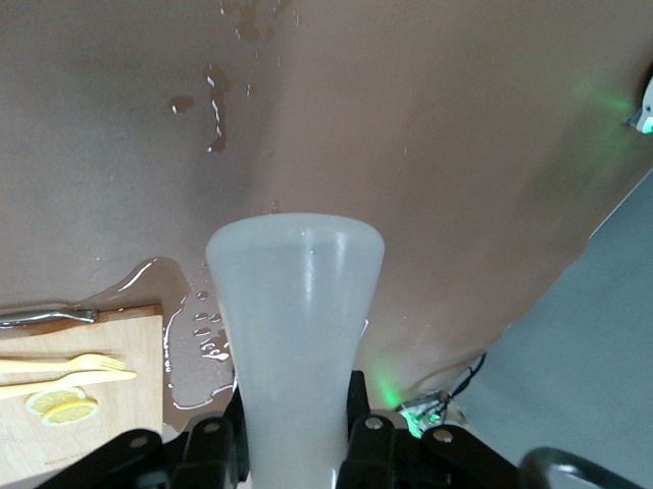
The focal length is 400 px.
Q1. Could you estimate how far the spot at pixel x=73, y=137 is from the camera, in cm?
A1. 28.2 cm.

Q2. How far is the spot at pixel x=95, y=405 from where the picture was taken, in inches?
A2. 19.3 in.

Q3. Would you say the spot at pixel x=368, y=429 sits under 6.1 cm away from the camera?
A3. No.

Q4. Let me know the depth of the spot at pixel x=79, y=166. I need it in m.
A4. 0.299 m.

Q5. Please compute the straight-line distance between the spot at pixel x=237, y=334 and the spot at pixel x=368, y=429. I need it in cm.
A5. 5.1 cm.

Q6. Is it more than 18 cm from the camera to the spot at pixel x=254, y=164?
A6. Yes.

